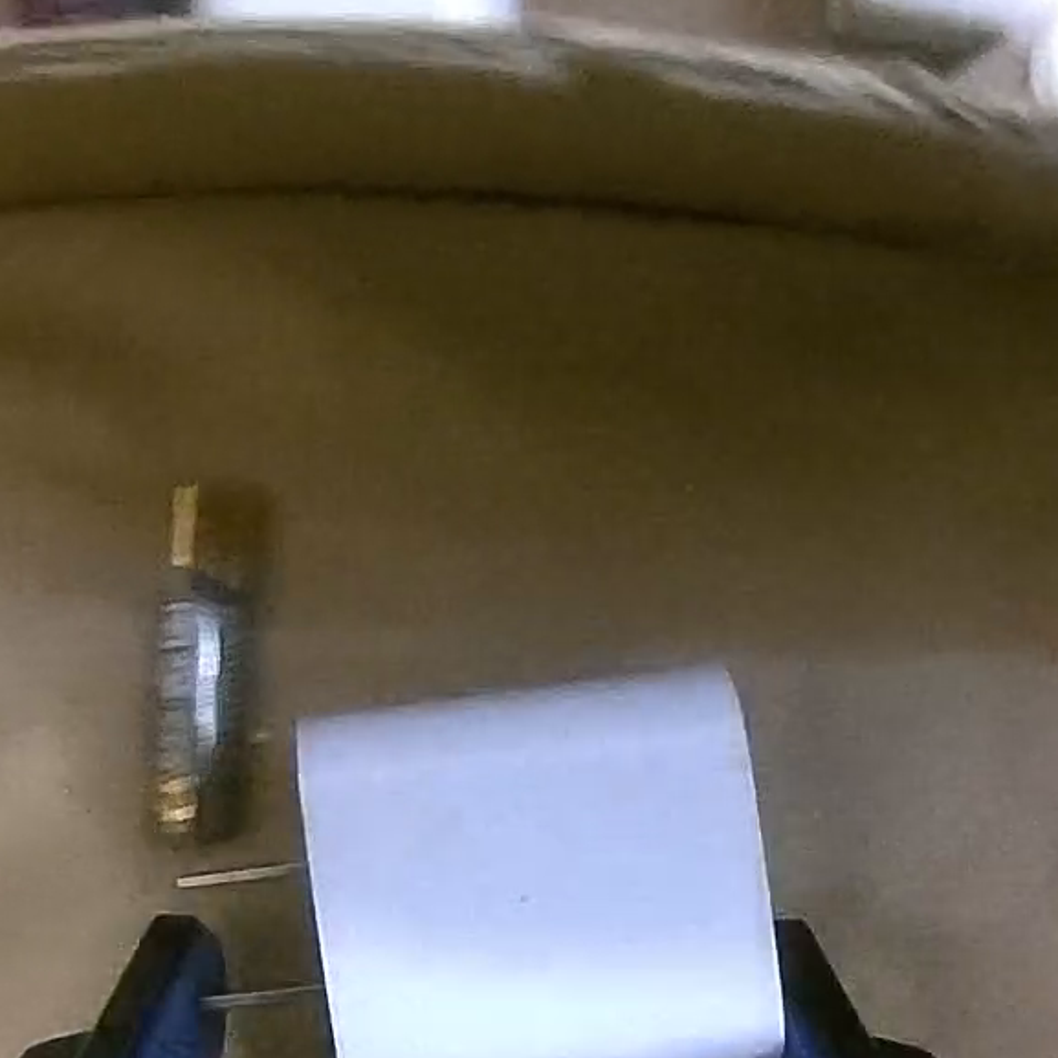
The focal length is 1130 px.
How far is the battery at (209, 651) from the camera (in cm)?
13.9
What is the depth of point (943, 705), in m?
0.133
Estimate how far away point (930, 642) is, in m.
0.134
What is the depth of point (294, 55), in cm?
5.6
